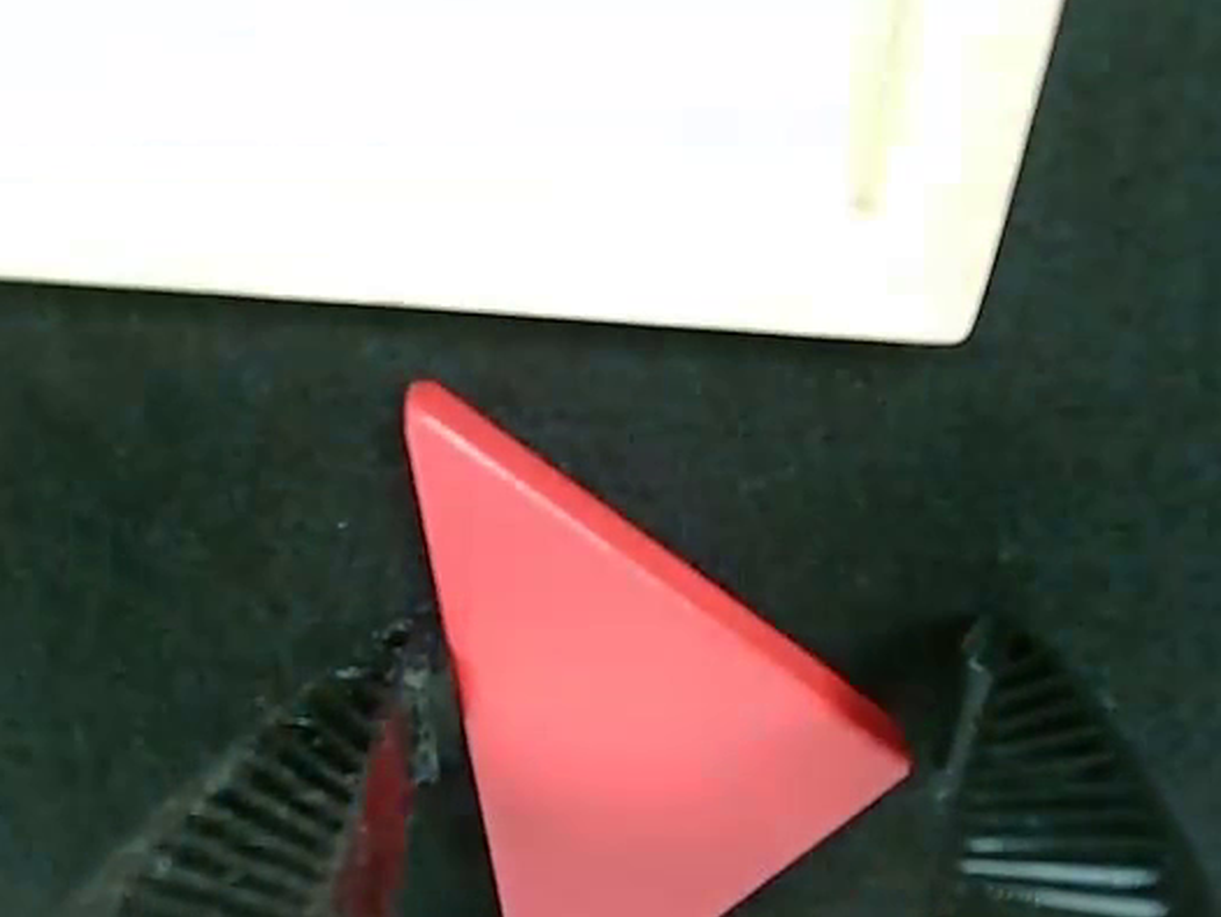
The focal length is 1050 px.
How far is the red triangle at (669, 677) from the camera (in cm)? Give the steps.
Actual span ≈ 4.1 cm
Edges: (462, 720), (808, 650)
Apparent span = √((808 - 462)² + (720 - 650)²) = 353 px
Depth = focal length × actual span / apparent span = 1050 × 4.1 / 353 = 12.2 cm
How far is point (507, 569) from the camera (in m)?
0.11
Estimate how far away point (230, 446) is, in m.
0.11
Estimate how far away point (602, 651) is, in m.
0.12
